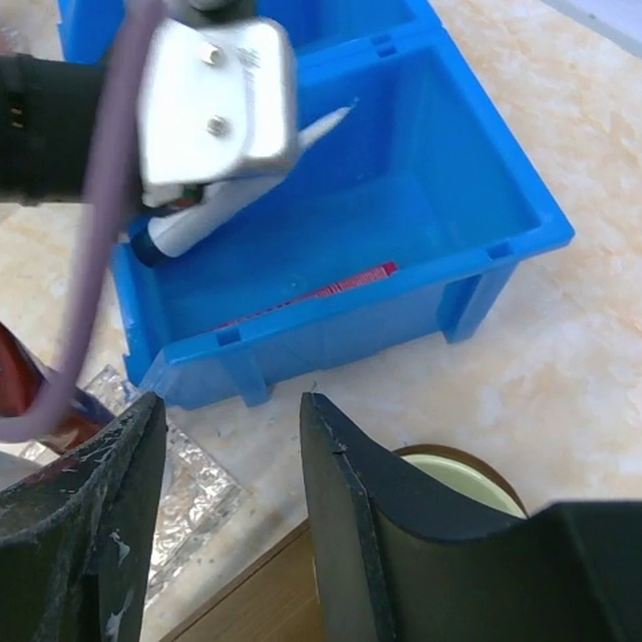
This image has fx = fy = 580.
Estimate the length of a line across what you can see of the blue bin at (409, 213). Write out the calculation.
Actual size ≈ 24.0 cm
Edges: (124, 324), (484, 92)
Size in the image = √((484 - 124)² + (324 - 92)²) = 428 px
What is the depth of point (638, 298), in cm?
36.9
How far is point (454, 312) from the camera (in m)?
0.341
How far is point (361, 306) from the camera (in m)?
0.274
